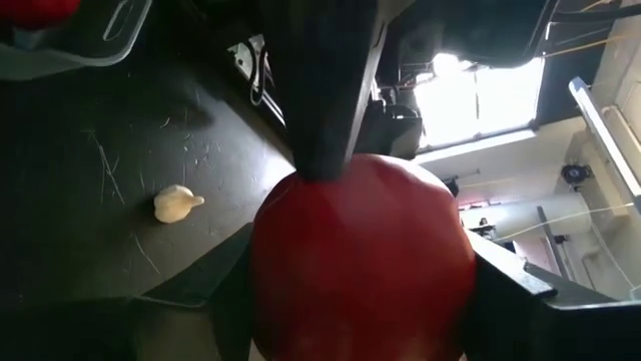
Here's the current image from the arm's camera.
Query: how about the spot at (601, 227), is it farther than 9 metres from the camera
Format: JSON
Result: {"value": false}
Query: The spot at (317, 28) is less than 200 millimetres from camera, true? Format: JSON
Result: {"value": true}
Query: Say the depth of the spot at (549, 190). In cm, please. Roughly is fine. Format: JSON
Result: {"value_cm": 488}
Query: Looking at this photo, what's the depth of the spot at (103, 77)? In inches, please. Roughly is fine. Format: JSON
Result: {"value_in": 10}
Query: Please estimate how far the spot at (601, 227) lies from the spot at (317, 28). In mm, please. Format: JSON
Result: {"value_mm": 5472}
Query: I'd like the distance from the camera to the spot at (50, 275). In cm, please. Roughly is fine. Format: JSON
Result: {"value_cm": 20}
